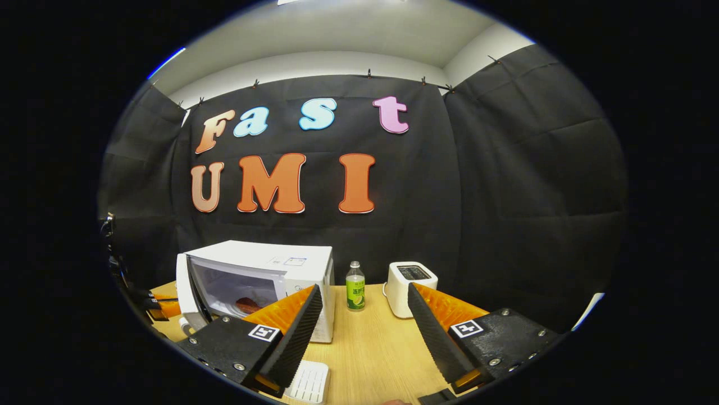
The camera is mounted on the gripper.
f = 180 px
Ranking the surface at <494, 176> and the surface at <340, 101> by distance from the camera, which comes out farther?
The surface at <340, 101>, I'd say.

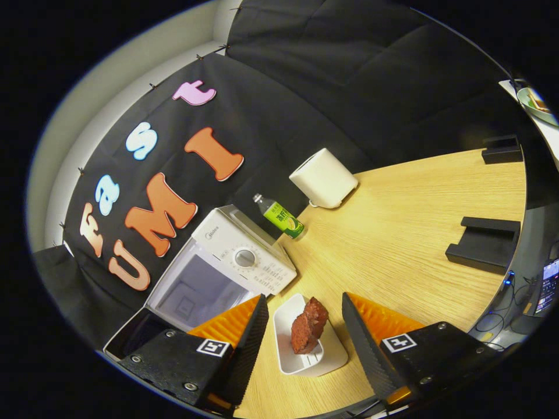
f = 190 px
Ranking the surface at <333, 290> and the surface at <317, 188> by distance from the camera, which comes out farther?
The surface at <317, 188>, I'd say.

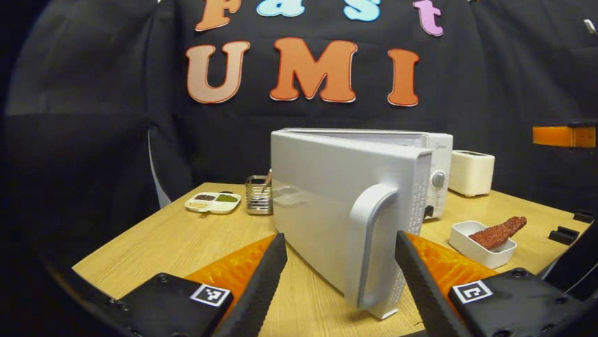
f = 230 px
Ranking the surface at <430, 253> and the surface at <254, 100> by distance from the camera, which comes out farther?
The surface at <254, 100>, I'd say.

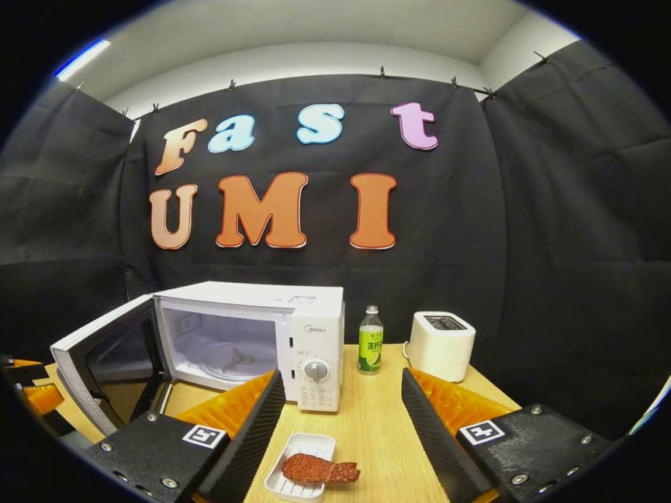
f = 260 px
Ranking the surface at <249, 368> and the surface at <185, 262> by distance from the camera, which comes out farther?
The surface at <185, 262>, I'd say.

